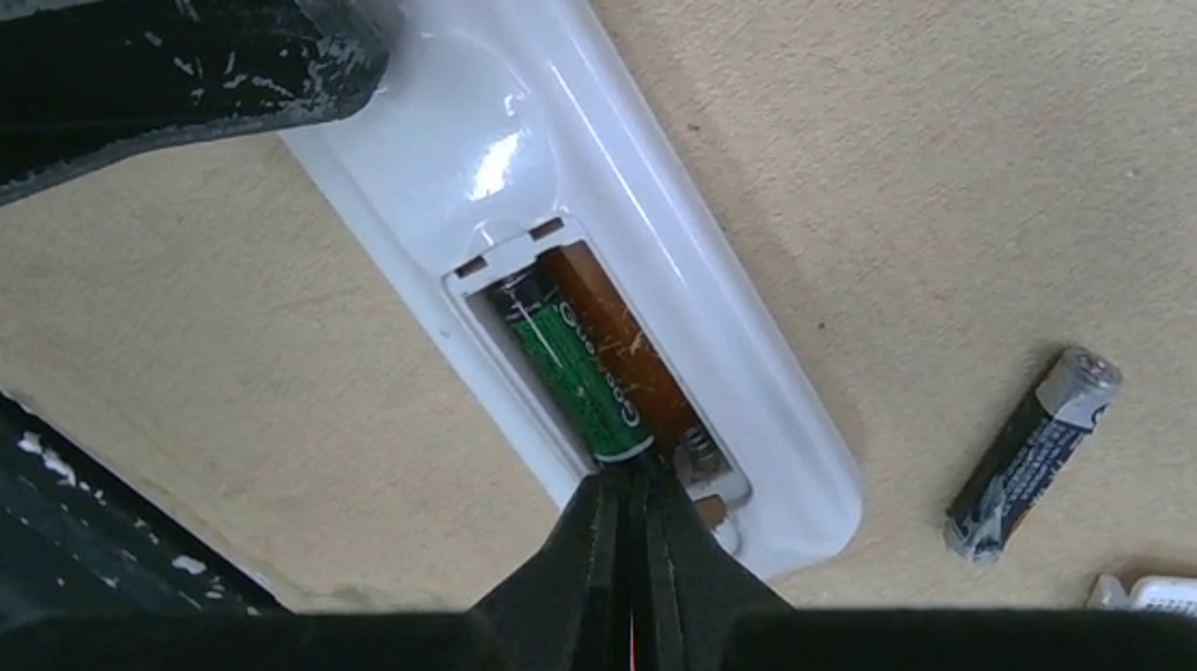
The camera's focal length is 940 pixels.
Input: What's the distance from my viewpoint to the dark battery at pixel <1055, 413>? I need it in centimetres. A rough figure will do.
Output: around 15 centimetres
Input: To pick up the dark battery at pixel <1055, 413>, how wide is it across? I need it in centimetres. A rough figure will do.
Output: around 1 centimetre
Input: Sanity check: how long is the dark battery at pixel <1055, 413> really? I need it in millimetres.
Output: around 42 millimetres
